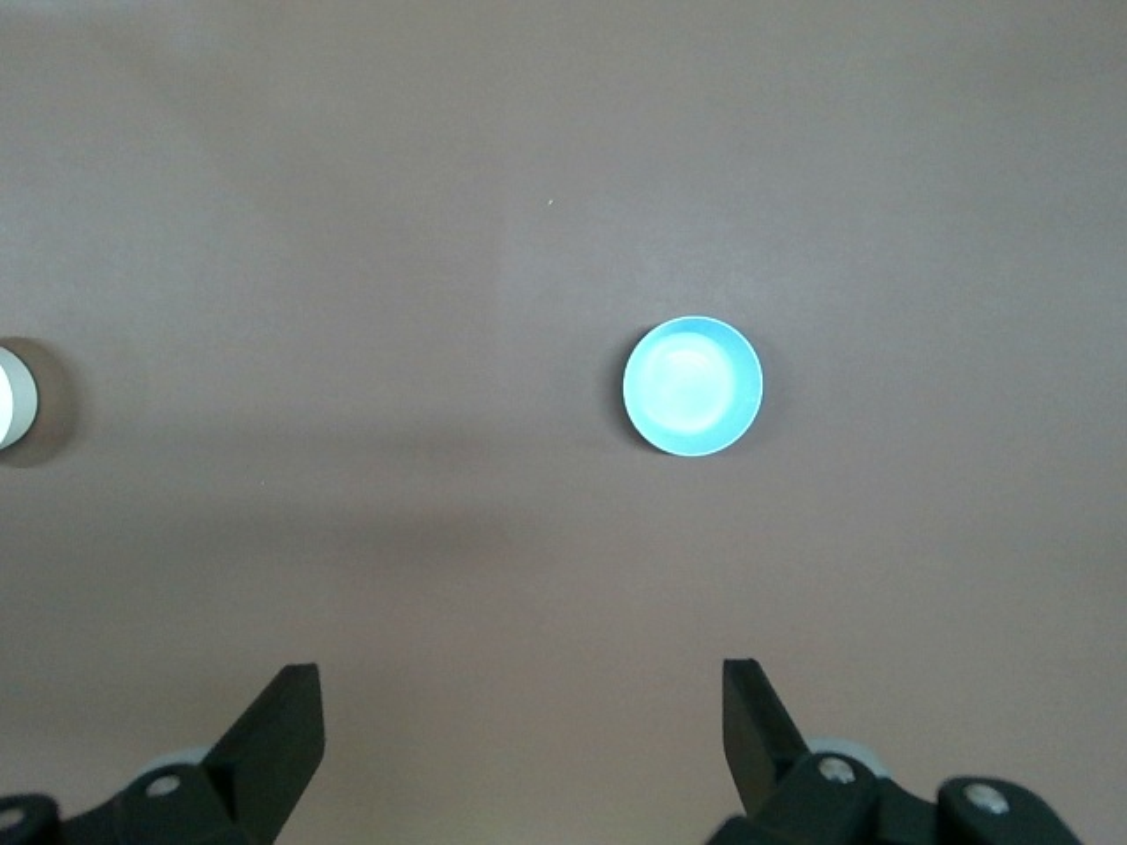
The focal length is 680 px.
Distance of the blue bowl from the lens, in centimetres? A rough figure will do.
62 cm
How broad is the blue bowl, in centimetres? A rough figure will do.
12 cm
